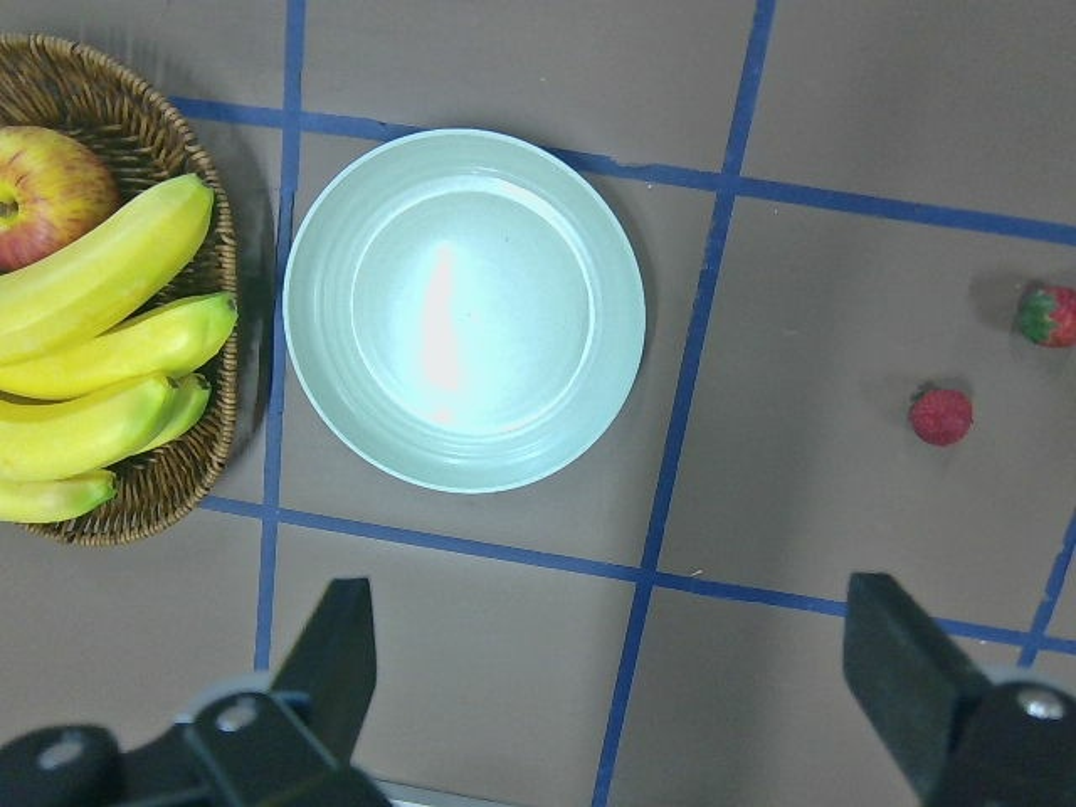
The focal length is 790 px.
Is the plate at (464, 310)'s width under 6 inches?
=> no
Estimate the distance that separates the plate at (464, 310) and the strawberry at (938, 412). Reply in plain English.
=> About 10.3 inches.
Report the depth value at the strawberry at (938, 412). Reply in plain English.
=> 16.5 inches from the camera.
